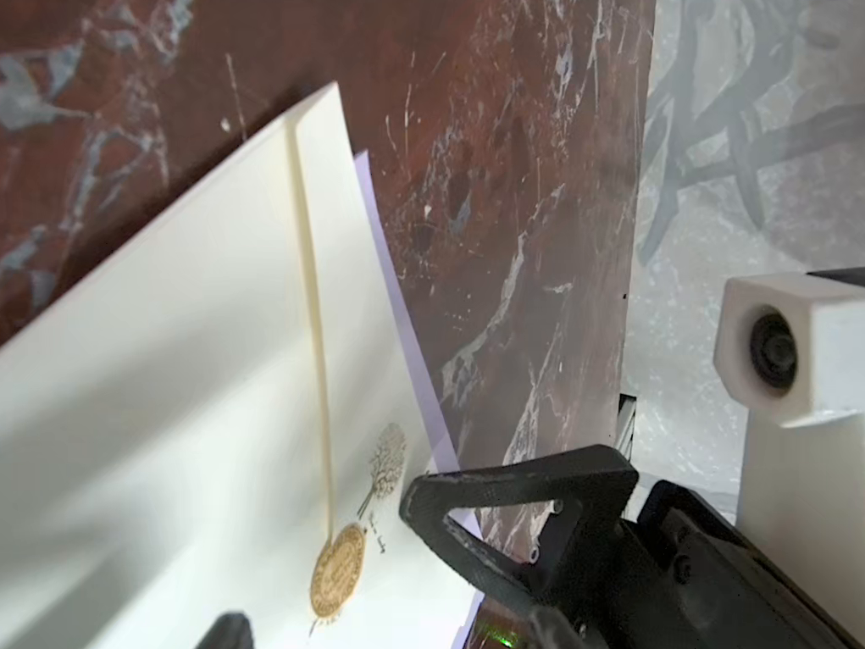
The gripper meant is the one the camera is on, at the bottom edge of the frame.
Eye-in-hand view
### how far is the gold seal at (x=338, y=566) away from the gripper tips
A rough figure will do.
7 cm, roughly.

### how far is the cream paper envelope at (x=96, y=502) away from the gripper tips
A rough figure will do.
5 cm, roughly.

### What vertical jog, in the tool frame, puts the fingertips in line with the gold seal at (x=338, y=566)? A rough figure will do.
Go 5 cm down.

